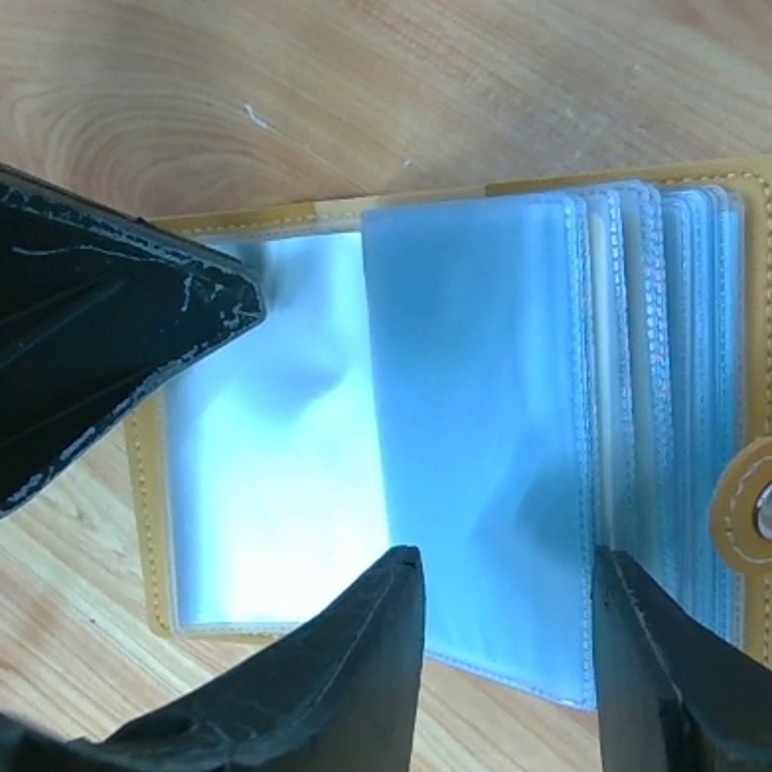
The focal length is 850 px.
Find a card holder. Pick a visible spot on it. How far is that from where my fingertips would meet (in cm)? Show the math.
Where the fingertips would meet: pixel (470, 572), depth ≈ 14.9 cm
Card holder: pixel (259, 453), depth ≈ 20.4 cm
Forward = object depth − fingertip depth = 20.4 − 14.9 = 5.5 cm
Right of the fingertips ≈ -5.3 cm
Down from the fingertips ≈ -2.2 cm
Straight-line distance = √(forward² + right² + down²) = √(5.5² + (-5.3)² + (-2.2)²) = 7.9 cm
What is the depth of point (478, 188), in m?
0.18
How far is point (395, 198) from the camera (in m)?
0.18
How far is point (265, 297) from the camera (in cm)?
19.1
